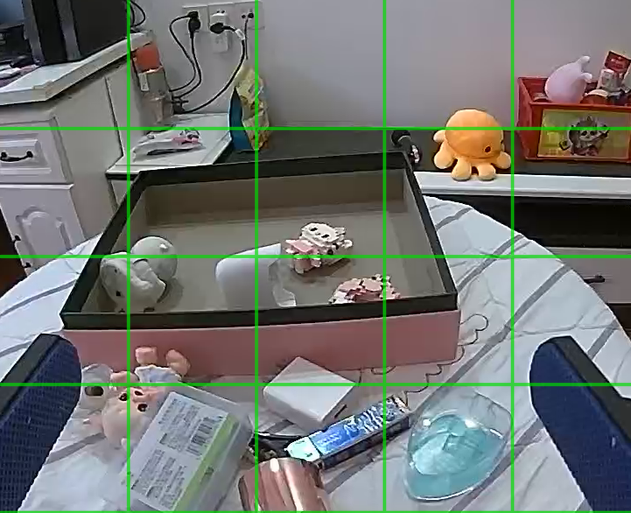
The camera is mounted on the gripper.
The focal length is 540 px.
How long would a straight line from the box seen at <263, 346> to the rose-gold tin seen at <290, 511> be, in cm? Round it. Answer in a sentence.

I get 14 cm.

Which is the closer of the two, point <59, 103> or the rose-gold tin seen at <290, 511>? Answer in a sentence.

The rose-gold tin seen at <290, 511> is closest.

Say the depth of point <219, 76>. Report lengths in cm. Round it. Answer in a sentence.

I'd say 155 cm.

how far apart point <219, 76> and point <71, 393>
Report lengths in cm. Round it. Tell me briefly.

157 cm

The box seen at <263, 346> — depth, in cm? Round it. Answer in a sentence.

It's roughly 37 cm from the lens.

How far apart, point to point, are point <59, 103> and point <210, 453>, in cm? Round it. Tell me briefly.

Somewhere around 113 cm.

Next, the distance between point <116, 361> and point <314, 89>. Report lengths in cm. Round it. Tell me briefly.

Somewhere around 129 cm.

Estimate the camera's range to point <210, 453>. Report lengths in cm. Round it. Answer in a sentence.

I'd estimate 28 cm.

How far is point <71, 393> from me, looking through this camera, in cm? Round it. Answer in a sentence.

Its depth is about 10 cm.

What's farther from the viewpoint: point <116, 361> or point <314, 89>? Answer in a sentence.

I think point <314, 89>.

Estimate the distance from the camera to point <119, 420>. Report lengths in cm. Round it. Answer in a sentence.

I'd say 31 cm.

